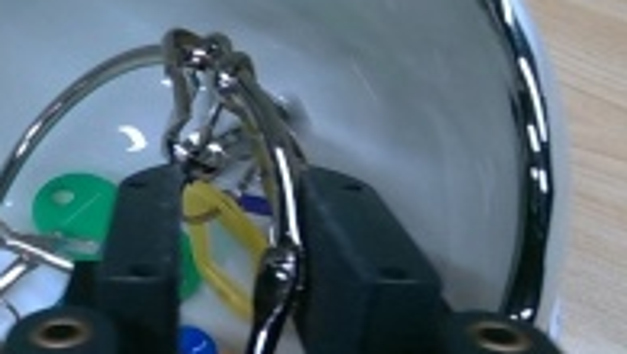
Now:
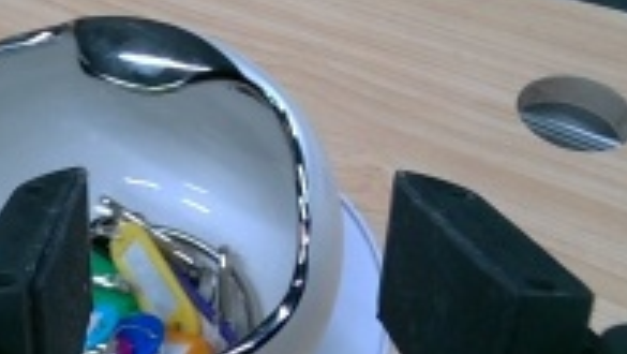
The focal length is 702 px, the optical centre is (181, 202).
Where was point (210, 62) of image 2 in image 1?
out of view
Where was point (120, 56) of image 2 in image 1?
out of view
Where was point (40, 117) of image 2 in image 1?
out of view
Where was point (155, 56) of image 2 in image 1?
out of view
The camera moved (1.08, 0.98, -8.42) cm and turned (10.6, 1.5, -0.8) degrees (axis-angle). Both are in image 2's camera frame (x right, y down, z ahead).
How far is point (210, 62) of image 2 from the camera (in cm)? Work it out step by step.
In image 1: out of view, so can't triangulate
Depth by eye ≈ 17.9 cm
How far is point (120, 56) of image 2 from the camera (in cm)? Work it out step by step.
In image 1: out of view, so can't triangulate
Depth by eye ≈ 18.4 cm
